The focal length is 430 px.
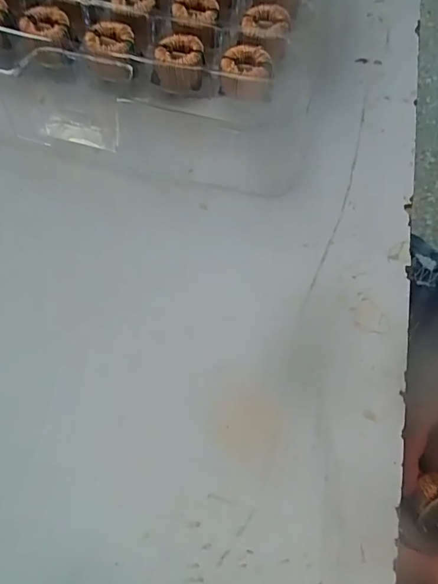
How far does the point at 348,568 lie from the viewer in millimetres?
156

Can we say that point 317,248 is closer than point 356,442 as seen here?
No

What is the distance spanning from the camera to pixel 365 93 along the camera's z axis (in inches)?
9.79

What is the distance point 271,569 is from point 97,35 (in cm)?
26.4

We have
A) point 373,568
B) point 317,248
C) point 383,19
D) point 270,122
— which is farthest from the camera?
point 383,19

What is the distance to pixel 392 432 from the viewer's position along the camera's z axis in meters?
0.17

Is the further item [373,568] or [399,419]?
[399,419]

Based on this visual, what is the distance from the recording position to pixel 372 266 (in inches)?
8.13

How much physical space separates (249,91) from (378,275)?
114 millimetres

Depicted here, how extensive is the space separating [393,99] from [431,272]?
16.5cm

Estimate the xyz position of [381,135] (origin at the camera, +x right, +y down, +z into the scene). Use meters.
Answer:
(0.090, -0.087, 0.238)

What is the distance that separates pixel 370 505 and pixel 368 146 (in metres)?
0.18

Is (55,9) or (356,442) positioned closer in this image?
(356,442)

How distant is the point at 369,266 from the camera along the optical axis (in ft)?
0.68

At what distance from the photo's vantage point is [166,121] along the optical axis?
0.25m

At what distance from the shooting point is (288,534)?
161 millimetres

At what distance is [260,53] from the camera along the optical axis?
223 millimetres

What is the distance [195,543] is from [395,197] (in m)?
0.19

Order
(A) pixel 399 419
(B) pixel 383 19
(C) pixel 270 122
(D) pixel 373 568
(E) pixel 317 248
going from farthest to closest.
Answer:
1. (B) pixel 383 19
2. (C) pixel 270 122
3. (E) pixel 317 248
4. (A) pixel 399 419
5. (D) pixel 373 568

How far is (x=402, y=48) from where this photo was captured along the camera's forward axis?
268 mm

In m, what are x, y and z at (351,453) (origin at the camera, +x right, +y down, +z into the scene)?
(0.053, 0.065, 0.172)

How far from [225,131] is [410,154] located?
0.333ft

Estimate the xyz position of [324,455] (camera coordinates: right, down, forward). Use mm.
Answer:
(43, 66, 172)
